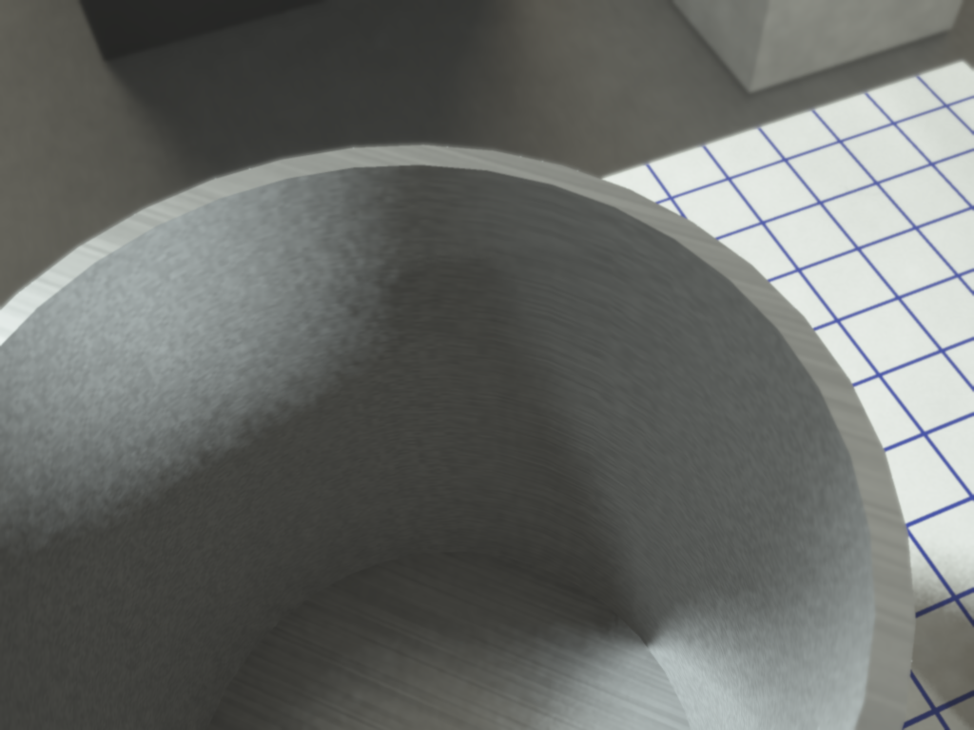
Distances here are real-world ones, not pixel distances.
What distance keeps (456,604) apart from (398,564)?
1.3cm

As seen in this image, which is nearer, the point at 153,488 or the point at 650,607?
the point at 153,488

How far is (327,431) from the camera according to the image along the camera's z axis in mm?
149

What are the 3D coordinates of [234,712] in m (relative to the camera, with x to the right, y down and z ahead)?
(-0.042, 0.057, 0.174)

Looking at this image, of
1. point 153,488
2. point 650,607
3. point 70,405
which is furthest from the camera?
point 650,607

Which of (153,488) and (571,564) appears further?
(571,564)

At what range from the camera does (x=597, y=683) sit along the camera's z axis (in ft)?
0.574

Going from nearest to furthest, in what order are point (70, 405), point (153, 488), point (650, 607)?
1. point (70, 405)
2. point (153, 488)
3. point (650, 607)

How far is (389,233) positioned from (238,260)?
17 millimetres

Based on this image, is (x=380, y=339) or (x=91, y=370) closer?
(x=91, y=370)

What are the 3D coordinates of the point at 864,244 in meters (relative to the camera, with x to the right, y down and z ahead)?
(0.083, -0.026, 0.232)

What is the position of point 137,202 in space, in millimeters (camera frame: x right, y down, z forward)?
(-409, -190, 1236)

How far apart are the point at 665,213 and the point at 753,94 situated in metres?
1.285

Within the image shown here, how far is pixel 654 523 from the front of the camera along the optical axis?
147 millimetres

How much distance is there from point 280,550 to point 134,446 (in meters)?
0.048

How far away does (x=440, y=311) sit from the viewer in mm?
131

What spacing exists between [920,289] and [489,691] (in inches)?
4.96

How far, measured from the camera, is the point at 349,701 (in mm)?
174

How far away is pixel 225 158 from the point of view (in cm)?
127.4

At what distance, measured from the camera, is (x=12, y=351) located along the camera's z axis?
101 millimetres

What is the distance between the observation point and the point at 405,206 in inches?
4.56

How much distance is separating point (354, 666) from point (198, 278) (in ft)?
0.286

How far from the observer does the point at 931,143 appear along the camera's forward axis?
250mm
